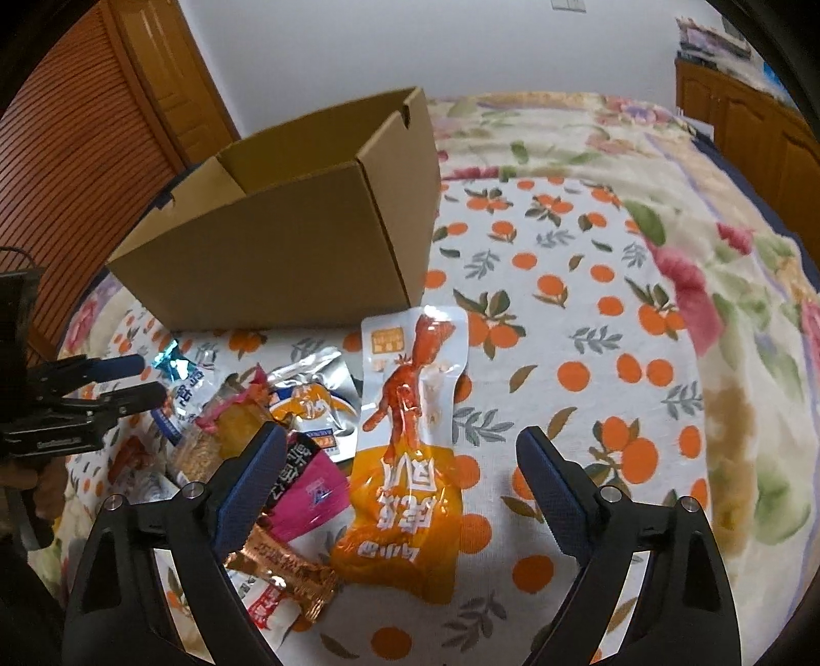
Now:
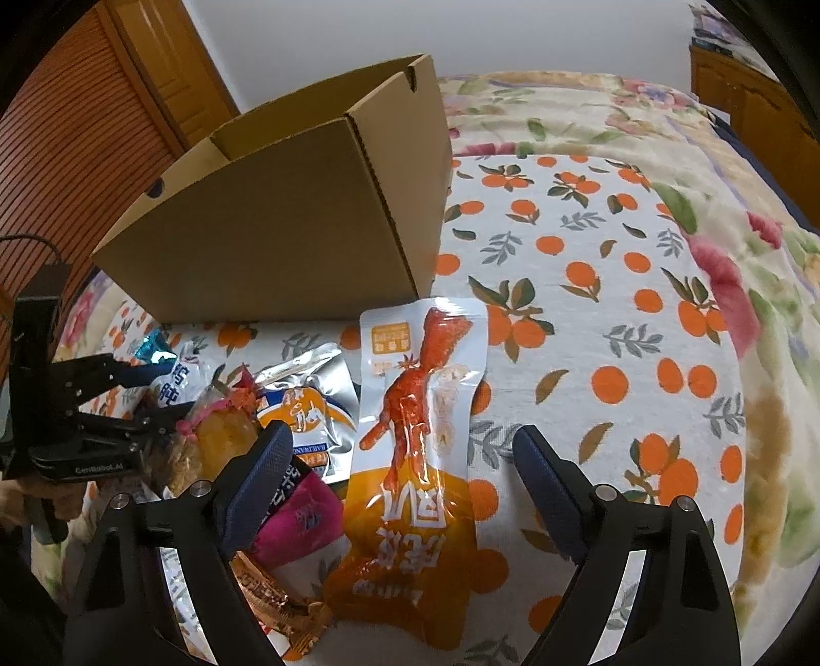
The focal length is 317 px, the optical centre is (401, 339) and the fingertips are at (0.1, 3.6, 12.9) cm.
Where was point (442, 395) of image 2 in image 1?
[430, 384]
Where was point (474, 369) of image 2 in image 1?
[457, 363]
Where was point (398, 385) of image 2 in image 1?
[395, 377]
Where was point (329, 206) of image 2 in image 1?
[339, 232]
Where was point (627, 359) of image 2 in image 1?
[589, 355]
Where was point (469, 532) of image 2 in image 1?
[457, 498]
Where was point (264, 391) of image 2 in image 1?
[275, 388]
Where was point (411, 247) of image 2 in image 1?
[406, 265]
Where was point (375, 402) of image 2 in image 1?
[376, 392]
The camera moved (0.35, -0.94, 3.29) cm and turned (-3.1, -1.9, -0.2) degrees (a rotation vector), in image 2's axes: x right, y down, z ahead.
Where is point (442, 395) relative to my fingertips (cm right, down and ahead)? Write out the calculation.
In image 1: (430, 384)
Lens distortion: small
With the camera's turn undone = (430, 384) rotated by (3.1, 1.9, 0.2) degrees = (440, 367)
Shift in y = 367 - 395 = -28 px
Pixels from centre = 367 - 339 = 28 px
Depth = (focal length × move down - pixels from centre × move ahead) / shift = (317 × (-0.94) - 28 × 3.29) / (-28) = (-297.98 - 92.12) / (-28) = -390.1 / (-28) = 13.9 cm
Right of the camera = (x - centre x) × depth / focal length = (442 - 401) × 13.9 / 317 = 1.8 cm
Down from the camera = (y - centre y) × depth / focal length = (395 - 339) × 13.9 / 317 = 2.5 cm
Offset = (right, down, depth) - fingertips = (1.8, 2.5, 13.9) - (0.1, 3.6, 12.9) = (1.7, -1.1, 1.0) cm
If I closed now, would that point be between the fingertips? maybe
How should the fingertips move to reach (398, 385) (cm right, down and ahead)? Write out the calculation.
In image 1: (395, 377)
Lens distortion: small
With the camera's turn undone = (395, 377) rotated by (3.1, 1.9, 0.2) degrees = (405, 360)
Shift in y = 360 - 385 = -25 px
Pixels from centre = 360 - 339 = 21 px
Depth = (focal length × move down - pixels from centre × move ahead) / shift = (317 × (-0.94) - 21 × 3.29) / (-25) = (-297.98 - 69.09) / (-25) = -367.07 / (-25) = 14.7 cm
Right of the camera = (x - centre x) × depth / focal length = (398 - 401) × 14.7 / 317 = -0.1 cm
Down from the camera = (y - centre y) × depth / focal length = (385 - 339) × 14.7 / 317 = 2.1 cm
Offset = (right, down, depth) - fingertips = (-0.1, 2.1, 14.7) - (0.1, 3.6, 12.9) = (-0.2, -1.5, 1.8) cm
If I closed now, would that point be between the fingertips? no
